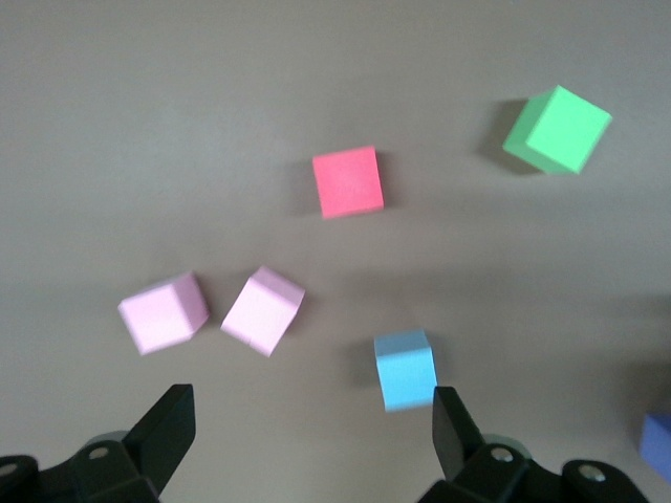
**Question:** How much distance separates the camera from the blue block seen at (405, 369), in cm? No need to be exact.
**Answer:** Approximately 44 cm.

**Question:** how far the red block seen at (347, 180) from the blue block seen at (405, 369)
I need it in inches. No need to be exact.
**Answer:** Roughly 8 in.

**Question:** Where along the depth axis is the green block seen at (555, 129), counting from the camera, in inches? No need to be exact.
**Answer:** The camera is 15 in from the green block seen at (555, 129).

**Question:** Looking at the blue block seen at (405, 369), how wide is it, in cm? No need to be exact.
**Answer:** Roughly 6 cm.

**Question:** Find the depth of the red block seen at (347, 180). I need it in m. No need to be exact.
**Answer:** Maybe 0.40 m.

